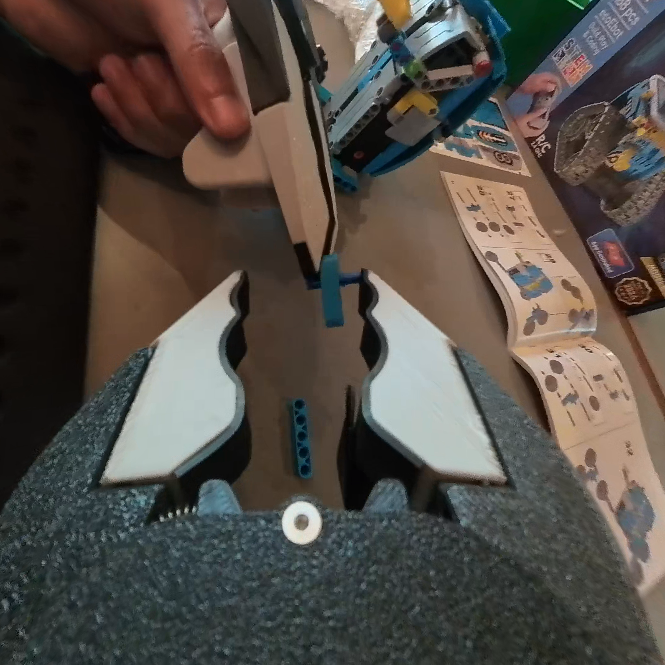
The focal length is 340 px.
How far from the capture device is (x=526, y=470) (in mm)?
68

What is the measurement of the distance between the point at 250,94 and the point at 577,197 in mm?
448

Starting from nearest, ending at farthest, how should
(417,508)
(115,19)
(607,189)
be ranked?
(417,508) < (115,19) < (607,189)

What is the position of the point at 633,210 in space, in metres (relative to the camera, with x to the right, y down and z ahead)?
(0.317, -0.133, 0.378)

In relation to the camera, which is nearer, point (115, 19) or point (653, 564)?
point (115, 19)

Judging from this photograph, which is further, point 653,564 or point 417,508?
point 653,564

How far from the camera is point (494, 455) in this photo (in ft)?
0.229

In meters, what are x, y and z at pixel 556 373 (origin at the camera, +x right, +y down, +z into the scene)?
(0.179, 0.031, 0.293)

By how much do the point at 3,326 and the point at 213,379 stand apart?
0.109 m

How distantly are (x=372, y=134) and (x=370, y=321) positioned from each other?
18.5 centimetres

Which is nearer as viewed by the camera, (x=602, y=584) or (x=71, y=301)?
(x=602, y=584)

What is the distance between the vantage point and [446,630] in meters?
0.046

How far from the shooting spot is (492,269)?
301 millimetres

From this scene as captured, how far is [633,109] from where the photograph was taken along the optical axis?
0.356 metres

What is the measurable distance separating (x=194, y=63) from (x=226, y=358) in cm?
11.5

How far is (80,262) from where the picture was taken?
148 millimetres

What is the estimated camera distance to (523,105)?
0.441m

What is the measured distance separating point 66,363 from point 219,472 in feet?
0.363

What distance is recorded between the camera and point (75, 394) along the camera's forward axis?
0.135 meters

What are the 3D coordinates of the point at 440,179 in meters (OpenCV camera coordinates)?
(0.104, -0.153, 0.331)

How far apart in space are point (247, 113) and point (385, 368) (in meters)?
0.116

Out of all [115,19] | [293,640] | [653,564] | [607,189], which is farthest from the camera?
[607,189]

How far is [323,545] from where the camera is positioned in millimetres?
52
